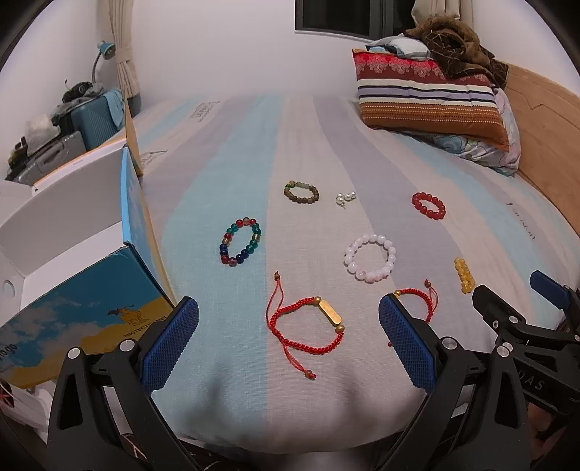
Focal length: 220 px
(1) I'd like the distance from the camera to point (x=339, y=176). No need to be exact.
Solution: about 0.42m
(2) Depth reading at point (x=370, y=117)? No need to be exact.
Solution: about 0.76m
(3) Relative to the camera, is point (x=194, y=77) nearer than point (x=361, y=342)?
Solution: no
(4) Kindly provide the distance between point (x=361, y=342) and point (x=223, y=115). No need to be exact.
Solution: about 0.95m
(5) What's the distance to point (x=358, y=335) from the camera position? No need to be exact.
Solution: about 0.19m
